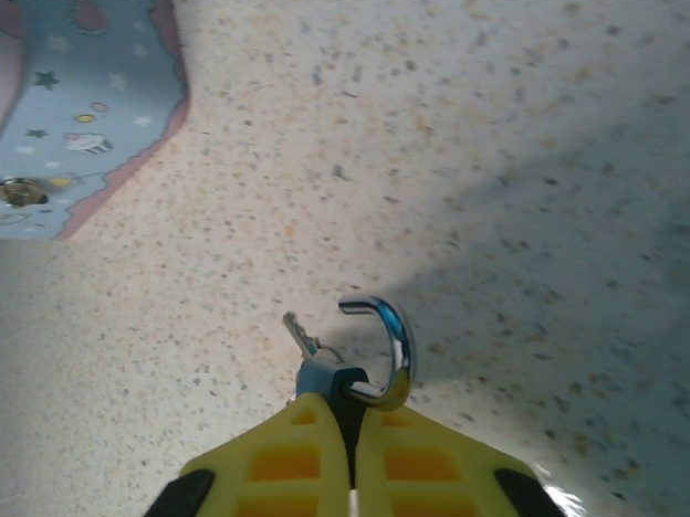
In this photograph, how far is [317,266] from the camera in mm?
135

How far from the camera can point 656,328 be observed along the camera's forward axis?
7.9cm

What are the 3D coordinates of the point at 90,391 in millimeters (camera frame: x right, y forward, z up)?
(-153, 257, -80)

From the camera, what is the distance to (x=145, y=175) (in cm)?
20.7

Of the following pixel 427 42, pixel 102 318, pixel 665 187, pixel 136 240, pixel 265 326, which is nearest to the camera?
pixel 665 187

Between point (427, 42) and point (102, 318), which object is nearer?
point (427, 42)

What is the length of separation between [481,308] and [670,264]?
0.038 metres

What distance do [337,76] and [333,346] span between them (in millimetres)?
81

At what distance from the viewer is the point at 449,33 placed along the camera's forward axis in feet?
0.347

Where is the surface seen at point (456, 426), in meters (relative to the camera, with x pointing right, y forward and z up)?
(0.027, 0.106, -0.042)

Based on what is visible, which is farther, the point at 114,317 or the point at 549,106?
the point at 114,317

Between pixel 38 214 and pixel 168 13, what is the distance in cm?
12.7

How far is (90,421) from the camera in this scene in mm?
257

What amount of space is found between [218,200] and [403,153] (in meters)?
0.085

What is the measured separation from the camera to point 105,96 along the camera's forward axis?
6.21 inches

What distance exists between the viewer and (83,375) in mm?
263

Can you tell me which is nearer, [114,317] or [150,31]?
[150,31]

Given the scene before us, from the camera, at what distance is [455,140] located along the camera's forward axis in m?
0.105

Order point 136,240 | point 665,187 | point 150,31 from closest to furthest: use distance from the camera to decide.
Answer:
point 665,187 → point 150,31 → point 136,240

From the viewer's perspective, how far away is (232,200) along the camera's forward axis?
0.162 m

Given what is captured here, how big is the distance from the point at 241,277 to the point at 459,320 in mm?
86

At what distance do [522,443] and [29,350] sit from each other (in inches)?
14.77

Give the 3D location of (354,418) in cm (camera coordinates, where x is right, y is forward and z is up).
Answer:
(0.2, 8.2, -3.0)
